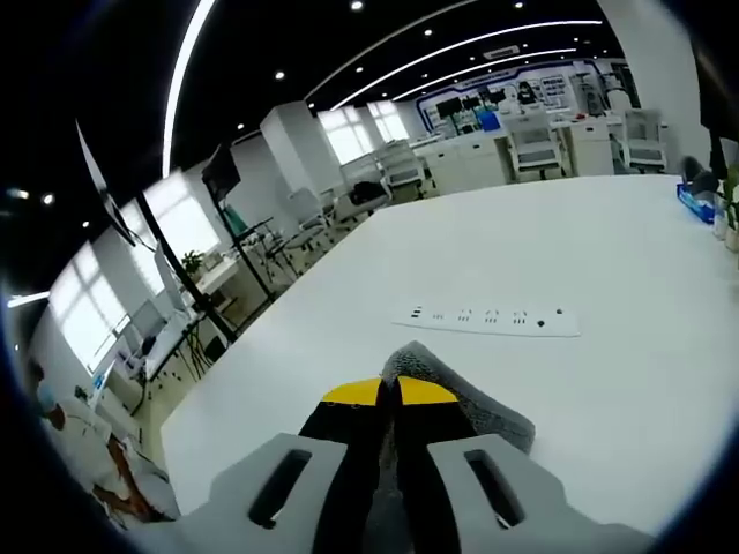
Question: Which has the larger distance to the camera, point (580,316) or point (439,95)? Answer in a sentence.
Answer: I'd go with point (439,95).

Question: Are the camera and point (402,107) more than 270 centimetres apart?
Answer: Yes

Question: How far away from the viewer does point (344,371) sit (centimetres)? Answer in a sentence.
Answer: It's roughly 35.7 centimetres from the lens.

Question: Please report the distance between the lens and point (225,327). (Unit: centimetres) Tell me briefly.
Answer: Roughly 75.5 centimetres from the viewpoint.

Question: Point (276,115) and point (352,394): which of them is farther from the lens? Answer in a sentence.
Answer: That's point (276,115).

